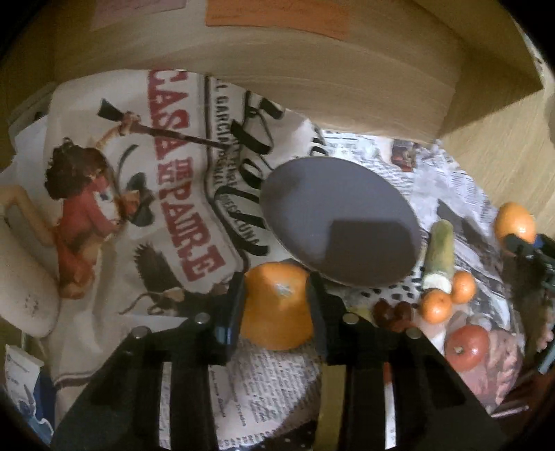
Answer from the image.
What distance separates pixel (277, 218) from the camera?

8.1 in

If you stretched a string from the grey round plate at pixel (342, 222) straight to pixel (215, 240), how long would it be?

5.4 in

Which of pixel (192, 309) and the grey round plate at pixel (342, 222) is the camera farther from?

the grey round plate at pixel (342, 222)

Which is farther away in this picture, pixel (104, 303) or pixel (162, 108)?

pixel (162, 108)

how far pixel (162, 108) from pixel (277, 218)

6.1 in

What's the distance to pixel (158, 184) from the camera position?

7.5 in

Depth of pixel (215, 240) from the viewer?

7.8 in

I'd like the distance from the camera to pixel (417, 296).

6.9 in

